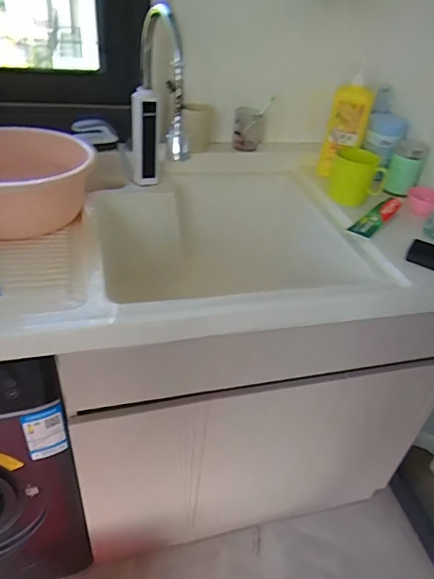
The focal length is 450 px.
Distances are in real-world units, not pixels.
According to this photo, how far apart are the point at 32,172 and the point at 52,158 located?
51mm

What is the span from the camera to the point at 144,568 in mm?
1273

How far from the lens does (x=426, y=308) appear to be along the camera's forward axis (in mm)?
850

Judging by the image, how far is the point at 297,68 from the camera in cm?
104.8

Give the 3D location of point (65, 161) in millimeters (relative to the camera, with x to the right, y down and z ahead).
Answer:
(-315, -265, 923)

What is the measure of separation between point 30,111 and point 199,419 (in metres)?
0.817

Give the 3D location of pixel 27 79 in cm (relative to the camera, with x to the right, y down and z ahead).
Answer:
(-44.4, -49.1, 104.3)

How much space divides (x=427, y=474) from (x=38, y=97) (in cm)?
167.9

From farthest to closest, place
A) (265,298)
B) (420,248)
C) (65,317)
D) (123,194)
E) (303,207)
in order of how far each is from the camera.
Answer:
(303,207) → (123,194) → (420,248) → (265,298) → (65,317)

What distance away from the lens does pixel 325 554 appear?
1357mm

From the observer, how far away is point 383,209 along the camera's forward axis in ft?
3.309

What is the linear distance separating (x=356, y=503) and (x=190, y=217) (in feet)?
3.603

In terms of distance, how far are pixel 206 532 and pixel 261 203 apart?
0.968 m

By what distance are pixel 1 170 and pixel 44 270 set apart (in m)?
0.284

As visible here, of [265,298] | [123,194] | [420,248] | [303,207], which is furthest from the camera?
[303,207]

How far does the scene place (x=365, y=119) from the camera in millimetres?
1068

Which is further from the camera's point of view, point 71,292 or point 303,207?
point 303,207

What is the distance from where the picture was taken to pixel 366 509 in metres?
1.521

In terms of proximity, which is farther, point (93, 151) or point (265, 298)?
point (93, 151)

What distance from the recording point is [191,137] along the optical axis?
1.167m

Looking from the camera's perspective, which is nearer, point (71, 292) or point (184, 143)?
point (71, 292)

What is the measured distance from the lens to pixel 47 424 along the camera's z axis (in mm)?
792

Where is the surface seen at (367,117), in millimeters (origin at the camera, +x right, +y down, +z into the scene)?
(360, -410, 1066)
